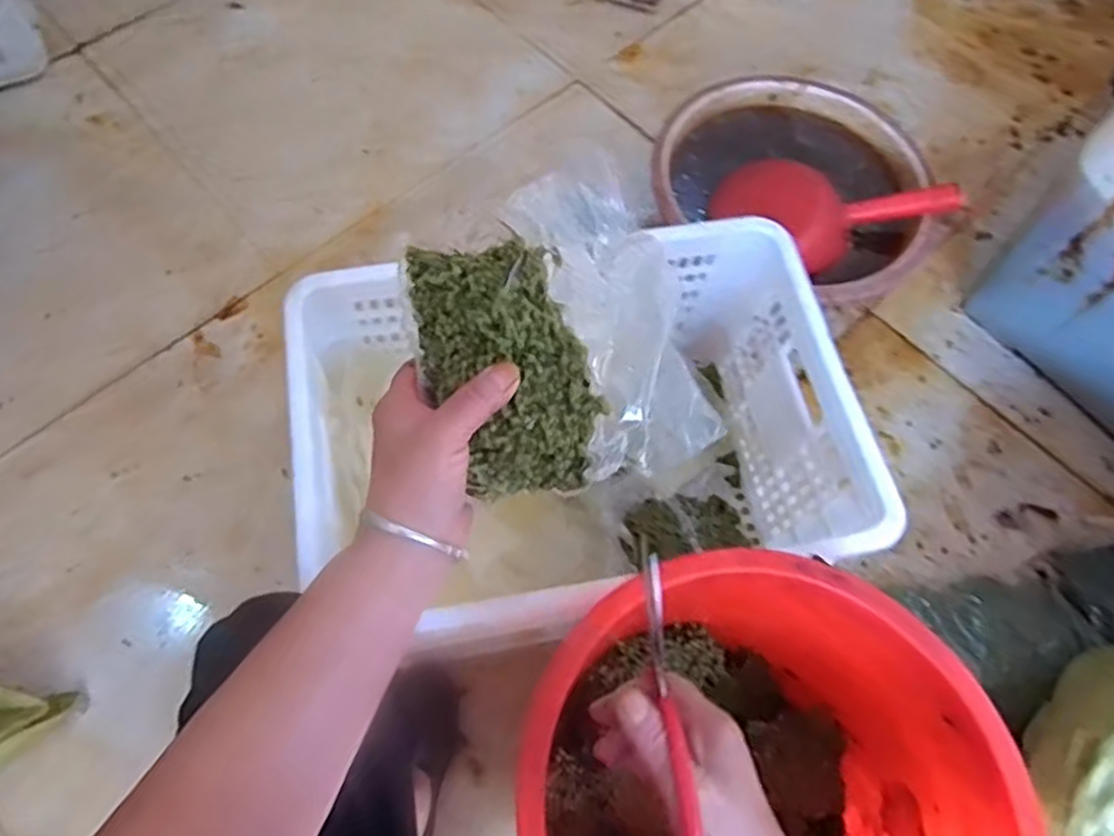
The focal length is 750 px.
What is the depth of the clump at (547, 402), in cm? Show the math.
Edges: (468, 251), (541, 491)
Actual size ≈ 13.8 cm
Apparent size = √((541 - 468)² + (491 - 251)²) = 251 px
Depth = focal length · actual size / apparent size = 750 · 13.8 / 251 = 41.2 cm
